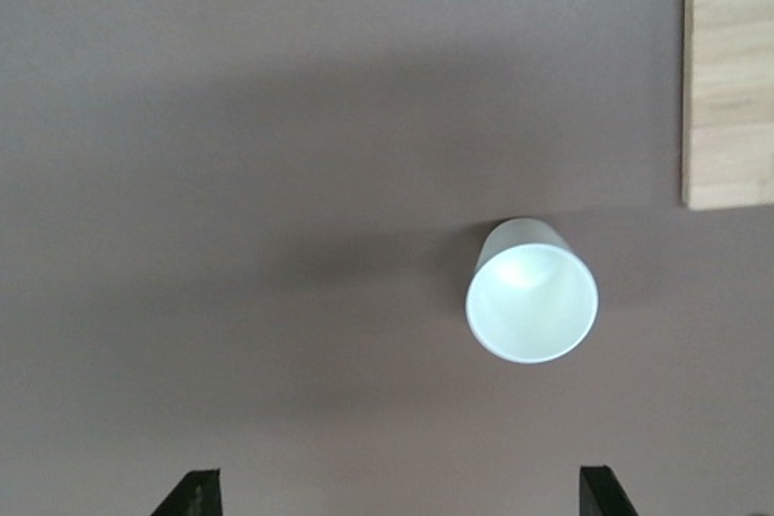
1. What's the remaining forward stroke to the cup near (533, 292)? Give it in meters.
0.26 meters
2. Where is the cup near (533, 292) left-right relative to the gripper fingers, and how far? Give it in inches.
3 inches right
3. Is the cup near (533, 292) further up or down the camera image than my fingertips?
up
